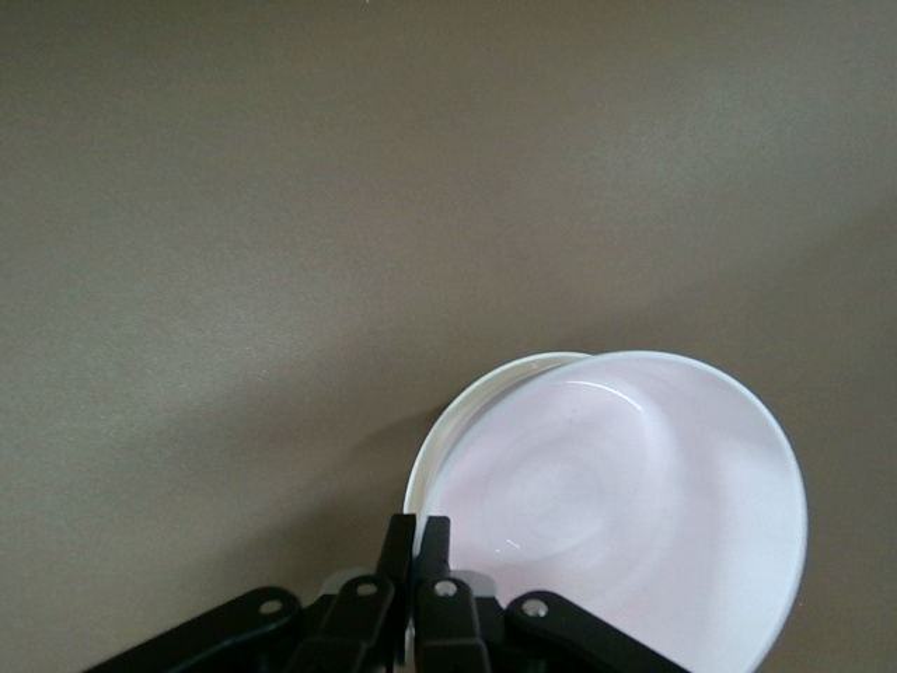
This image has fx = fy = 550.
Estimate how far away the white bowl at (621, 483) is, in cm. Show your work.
Actual size ≈ 13.6 cm
Edges: (436, 423), (803, 555)
Apparent size = √((803 - 436)² + (555 - 423)²) = 390 px
Distance = focal length · actual size / apparent size = 550 · 13.6 / 390 = 19.2 cm
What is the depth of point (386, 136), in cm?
24.0
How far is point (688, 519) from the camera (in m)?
0.18
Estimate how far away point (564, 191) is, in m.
0.26
